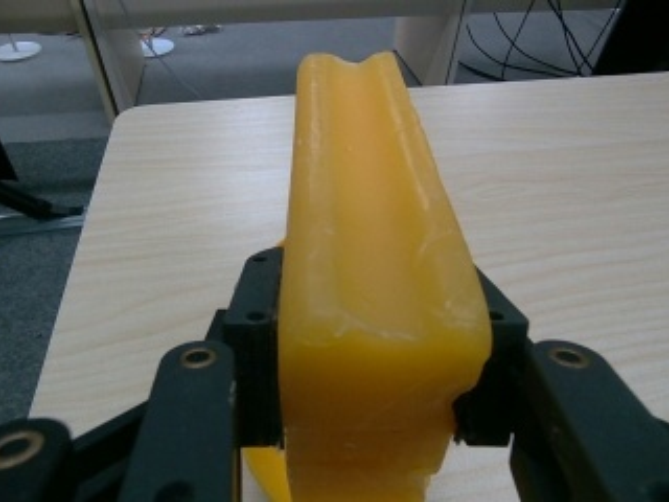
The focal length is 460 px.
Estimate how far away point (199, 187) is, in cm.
31.7
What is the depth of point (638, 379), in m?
0.219
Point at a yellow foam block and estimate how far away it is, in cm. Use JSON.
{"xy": [383, 323], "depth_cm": 6.7}
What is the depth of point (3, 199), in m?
1.102
